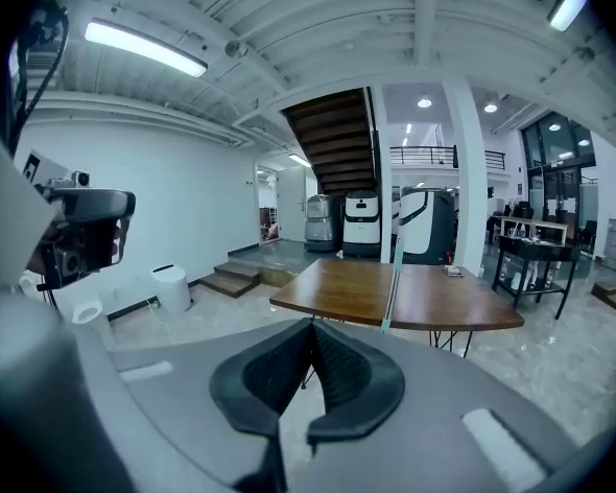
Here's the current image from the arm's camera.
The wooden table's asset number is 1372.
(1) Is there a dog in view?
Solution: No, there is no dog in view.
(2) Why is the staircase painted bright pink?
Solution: It isn't pink; it's dark brown.
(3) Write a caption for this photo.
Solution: A wide-angle view from a robot gripper shows a bright indoor space with wooden furniture and large machines.
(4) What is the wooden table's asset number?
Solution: 1372
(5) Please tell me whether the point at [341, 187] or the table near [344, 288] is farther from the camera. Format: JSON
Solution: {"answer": "point at [341, 187]"}
